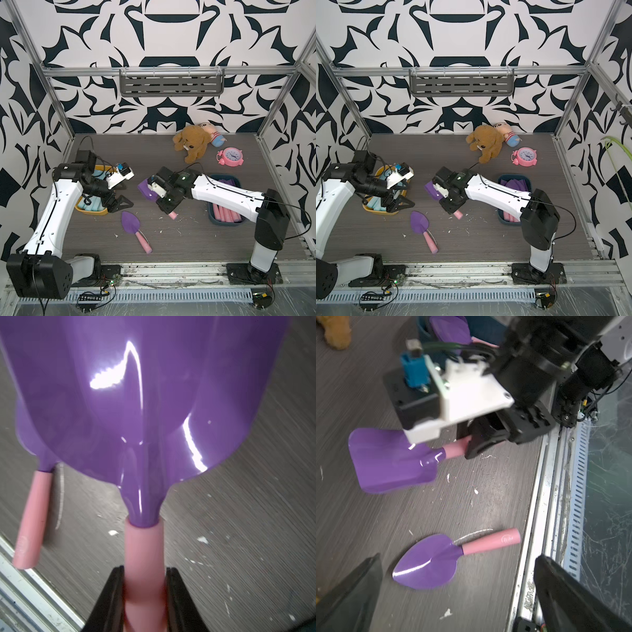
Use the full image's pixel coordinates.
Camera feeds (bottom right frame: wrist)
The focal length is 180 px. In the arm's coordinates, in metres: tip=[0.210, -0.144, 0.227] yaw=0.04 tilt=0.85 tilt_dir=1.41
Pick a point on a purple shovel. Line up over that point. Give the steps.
Purple shovel: at (389, 461)
Spot straight below the gripper: (427, 549)
Gap right in the picture ≈ -0.054 m
Gap up in the picture ≈ 0.086 m
Picture right, in the arm's axes = (cos(yaw), sin(yaw)) = (cos(0.04), sin(0.04)) = (0.999, 0.040)
Picture up, in the arm's axes = (-sin(yaw), cos(yaw)) = (-0.040, 0.999)
Move = gap right · picture right + gap up · picture up = -0.054 · (0.999, 0.040) + 0.086 · (-0.040, 0.999) = (-0.057, 0.084) m
Goal = tip + move = (0.210, -0.144) + (-0.057, 0.084) = (0.153, -0.060) m
Length of the move = √((-0.057)² + 0.084²) = 0.102 m
Lined up already (within 0.02 m)? 0.102 ≥ 0.02, so no
